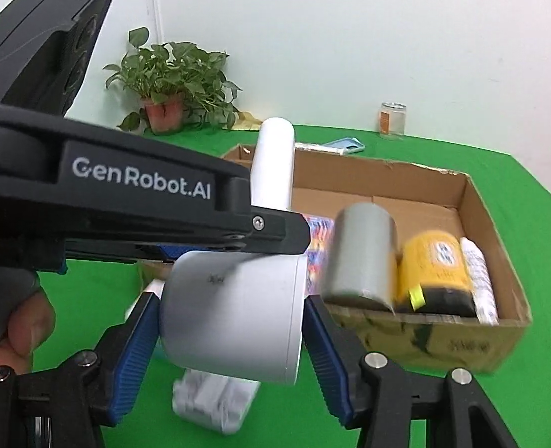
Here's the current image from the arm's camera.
<question>Can you tell how far point column 477, row 362 is from the camera? (Unit: centimeters) Reply in plain English.</question>
<answer>The depth is 24.4 cm.</answer>
<question>For this image, determine the depth of point column 190, row 439. (Unit: centimeters) Reply in plain English.</question>
<answer>That's 21.4 cm.</answer>
<question>Assess if point column 298, row 181 is at a larger distance from the camera than point column 290, row 138.</question>
<answer>Yes</answer>
<question>Report the point-to-point distance between point column 374, row 70 and point column 477, row 362. (Unit: centimeters) Reply in plain English.</question>
<answer>Roughly 97.3 cm in a straight line.</answer>
